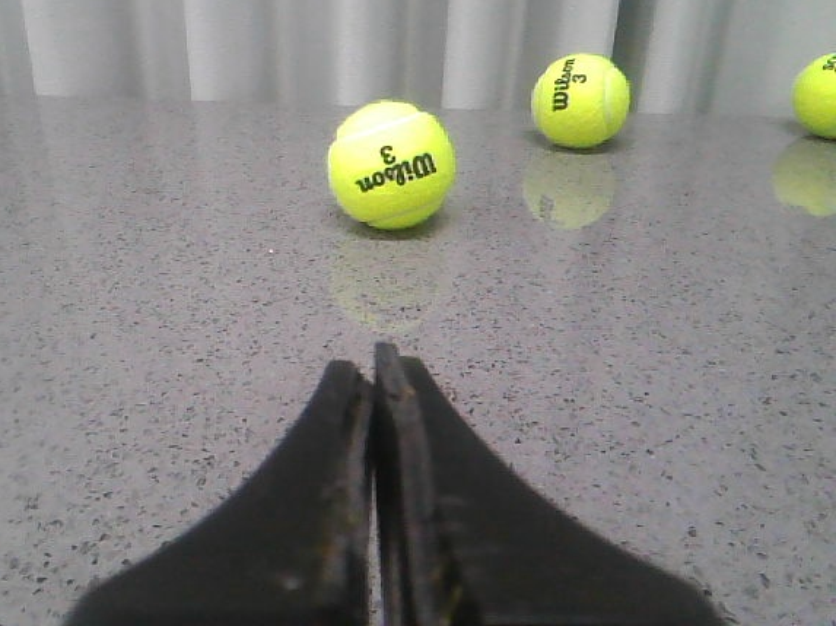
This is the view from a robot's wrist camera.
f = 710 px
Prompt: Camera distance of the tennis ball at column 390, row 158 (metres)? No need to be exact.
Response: Roughly 0.36 m

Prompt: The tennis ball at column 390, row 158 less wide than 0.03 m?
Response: No

